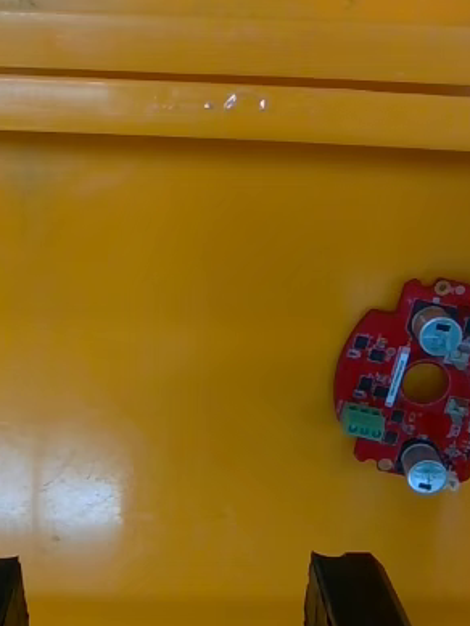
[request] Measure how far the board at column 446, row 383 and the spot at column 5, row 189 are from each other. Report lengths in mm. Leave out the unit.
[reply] 200
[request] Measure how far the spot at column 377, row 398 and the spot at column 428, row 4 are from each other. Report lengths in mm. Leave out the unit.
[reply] 158
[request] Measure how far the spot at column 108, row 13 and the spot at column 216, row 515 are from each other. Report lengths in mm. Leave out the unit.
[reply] 222
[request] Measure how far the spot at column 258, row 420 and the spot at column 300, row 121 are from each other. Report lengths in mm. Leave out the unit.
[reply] 149
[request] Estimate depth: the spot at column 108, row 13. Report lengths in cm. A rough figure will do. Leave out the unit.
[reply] 22
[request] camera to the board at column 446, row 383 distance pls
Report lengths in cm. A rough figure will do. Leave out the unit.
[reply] 28
